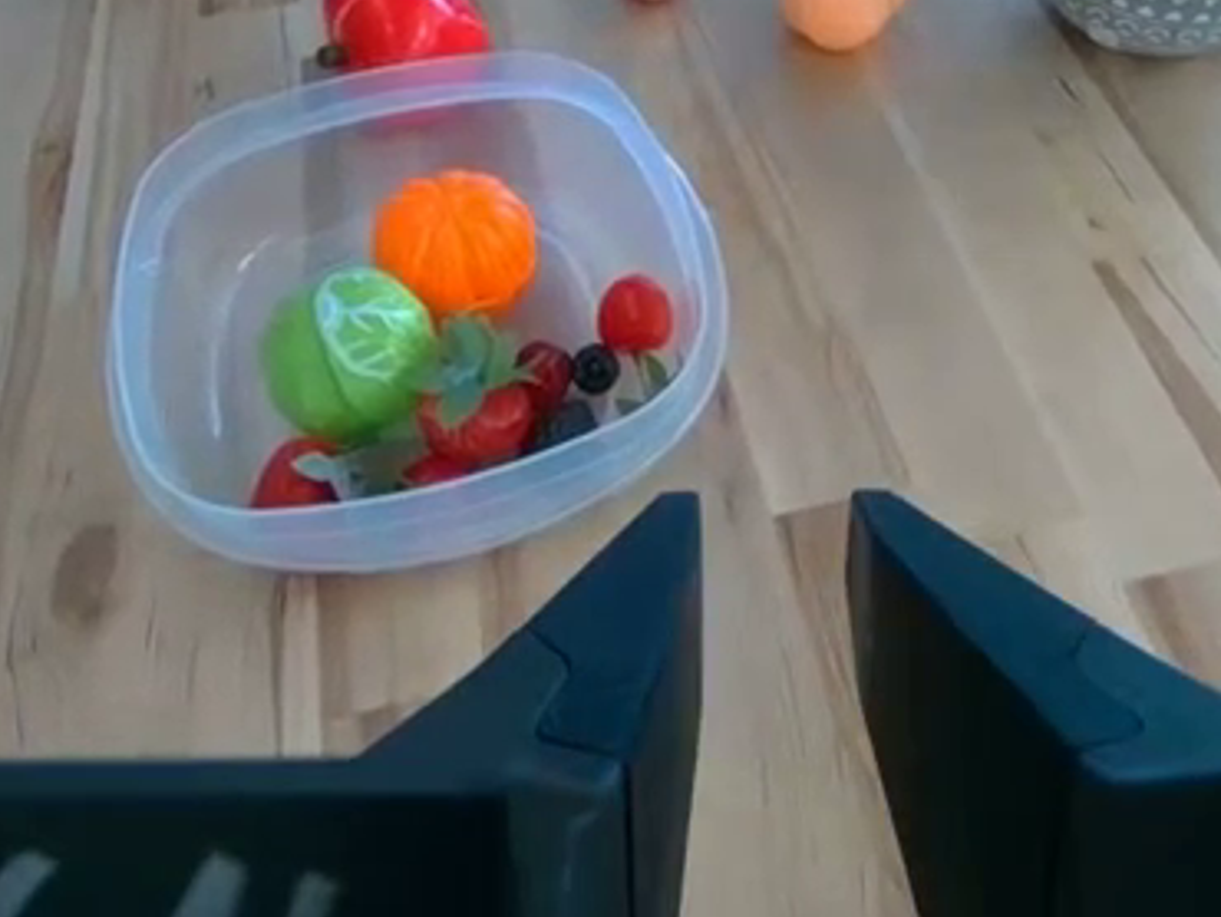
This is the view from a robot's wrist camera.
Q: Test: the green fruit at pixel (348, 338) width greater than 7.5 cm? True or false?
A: False
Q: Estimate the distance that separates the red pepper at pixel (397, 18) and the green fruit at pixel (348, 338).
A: 152 mm
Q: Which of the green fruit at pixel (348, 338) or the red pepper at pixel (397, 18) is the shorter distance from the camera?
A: The green fruit
